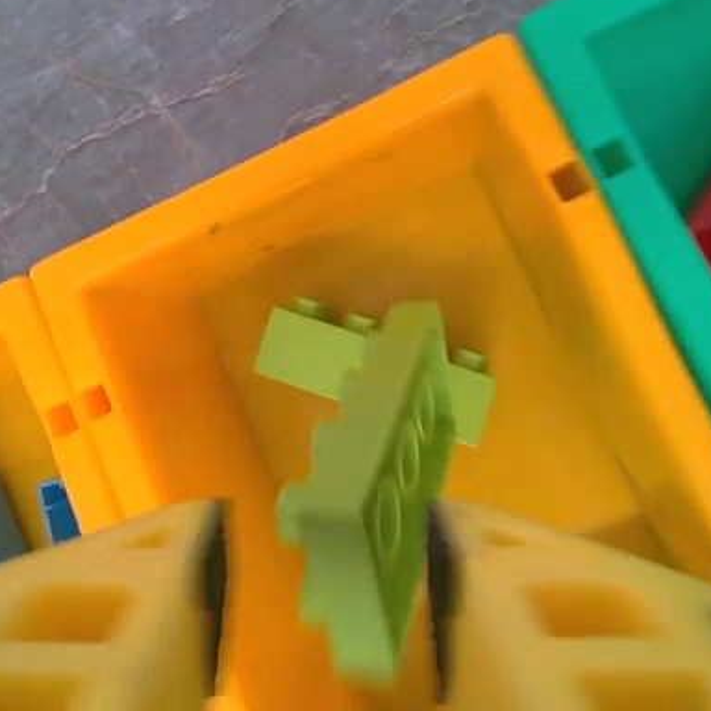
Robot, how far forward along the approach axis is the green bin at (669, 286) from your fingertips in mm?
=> 57 millimeters
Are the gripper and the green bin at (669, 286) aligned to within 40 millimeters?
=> no
